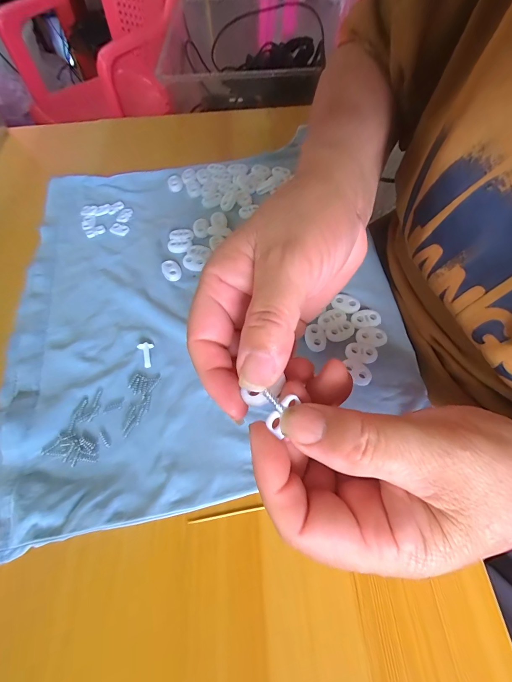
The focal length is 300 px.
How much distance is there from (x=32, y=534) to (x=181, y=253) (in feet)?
0.73

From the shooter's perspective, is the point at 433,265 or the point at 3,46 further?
the point at 3,46

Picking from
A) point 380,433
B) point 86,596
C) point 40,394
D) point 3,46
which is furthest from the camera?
point 3,46

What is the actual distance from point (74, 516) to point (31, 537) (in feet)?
0.08

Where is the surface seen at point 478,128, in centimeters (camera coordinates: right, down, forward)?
(11.5, -11.0, 15.6)

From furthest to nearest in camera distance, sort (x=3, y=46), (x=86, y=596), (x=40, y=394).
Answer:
(x=3, y=46) → (x=40, y=394) → (x=86, y=596)

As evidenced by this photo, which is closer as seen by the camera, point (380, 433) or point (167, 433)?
point (380, 433)

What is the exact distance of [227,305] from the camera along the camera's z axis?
5.75 inches

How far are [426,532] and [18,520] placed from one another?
0.20 metres

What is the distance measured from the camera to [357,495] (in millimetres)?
116

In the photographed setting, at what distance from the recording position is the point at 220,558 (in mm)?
172

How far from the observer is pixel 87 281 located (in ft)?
0.86

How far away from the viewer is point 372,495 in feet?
0.37

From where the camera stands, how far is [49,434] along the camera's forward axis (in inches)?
7.79

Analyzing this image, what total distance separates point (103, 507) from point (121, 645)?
0.07m

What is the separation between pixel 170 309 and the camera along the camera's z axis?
0.24 m

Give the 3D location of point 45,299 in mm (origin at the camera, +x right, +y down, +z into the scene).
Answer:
(-179, -35, 255)

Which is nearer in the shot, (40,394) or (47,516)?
(47,516)

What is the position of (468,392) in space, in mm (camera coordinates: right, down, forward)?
(144, 35, 203)

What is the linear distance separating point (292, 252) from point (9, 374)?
0.23 meters

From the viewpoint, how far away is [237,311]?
150 millimetres

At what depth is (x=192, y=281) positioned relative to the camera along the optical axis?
0.848 ft
